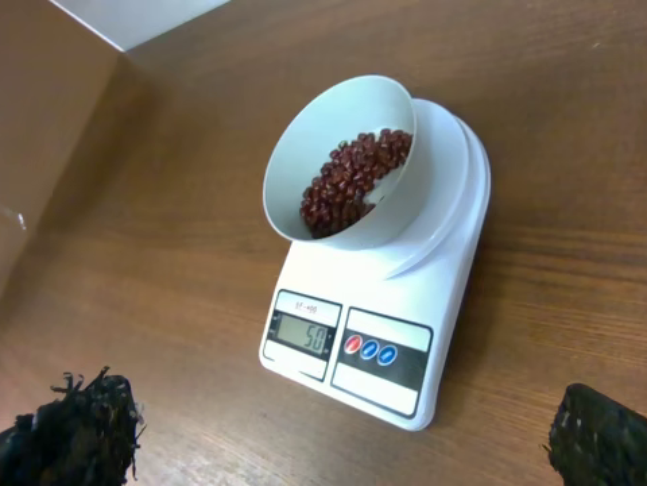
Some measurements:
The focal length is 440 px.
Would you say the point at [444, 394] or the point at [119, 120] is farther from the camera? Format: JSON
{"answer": "point at [119, 120]"}

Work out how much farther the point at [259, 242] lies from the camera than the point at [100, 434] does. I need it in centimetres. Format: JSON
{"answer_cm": 34.9}

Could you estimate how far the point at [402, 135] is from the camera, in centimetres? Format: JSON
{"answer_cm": 30.3}

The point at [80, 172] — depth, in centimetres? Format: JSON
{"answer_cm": 85.1}

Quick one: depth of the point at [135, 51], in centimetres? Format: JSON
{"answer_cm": 93.0}

